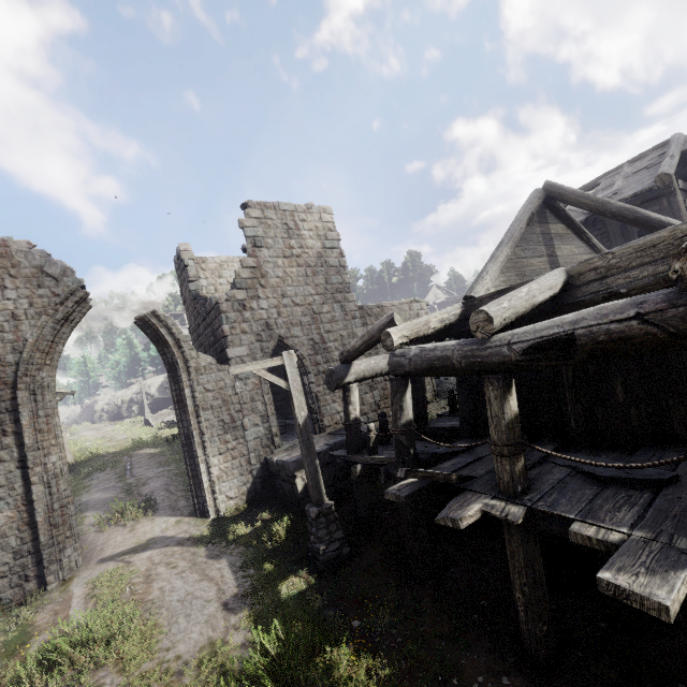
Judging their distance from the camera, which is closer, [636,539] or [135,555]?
[636,539]

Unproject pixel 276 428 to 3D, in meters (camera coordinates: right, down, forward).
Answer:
(-2.46, 3.12, 12.58)

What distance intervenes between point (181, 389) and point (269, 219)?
755 centimetres

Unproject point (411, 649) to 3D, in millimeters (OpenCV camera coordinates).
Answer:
(1014, 4559, 5109)

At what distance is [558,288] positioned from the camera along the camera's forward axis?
5.70 m

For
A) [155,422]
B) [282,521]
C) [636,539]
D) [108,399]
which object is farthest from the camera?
[108,399]

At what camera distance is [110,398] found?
51.7m

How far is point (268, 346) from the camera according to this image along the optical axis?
12883 mm

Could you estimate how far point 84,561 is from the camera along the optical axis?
934 centimetres

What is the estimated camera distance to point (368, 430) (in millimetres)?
7969

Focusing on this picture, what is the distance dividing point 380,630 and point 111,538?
918cm

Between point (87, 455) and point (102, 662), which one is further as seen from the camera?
point (87, 455)

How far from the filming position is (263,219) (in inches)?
548

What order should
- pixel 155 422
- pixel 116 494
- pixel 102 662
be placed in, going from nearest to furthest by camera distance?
pixel 102 662
pixel 116 494
pixel 155 422

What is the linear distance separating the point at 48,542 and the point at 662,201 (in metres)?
24.6

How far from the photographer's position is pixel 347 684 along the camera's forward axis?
4.57 meters

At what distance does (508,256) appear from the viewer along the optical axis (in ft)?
29.3

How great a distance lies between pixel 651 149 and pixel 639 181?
4406 mm

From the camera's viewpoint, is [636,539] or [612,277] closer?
[636,539]

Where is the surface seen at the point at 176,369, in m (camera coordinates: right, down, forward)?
(-5.46, 0.86, 11.24)

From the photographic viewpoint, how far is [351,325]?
15203 millimetres

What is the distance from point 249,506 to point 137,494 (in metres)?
6.08

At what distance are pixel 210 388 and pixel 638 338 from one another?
1118 cm
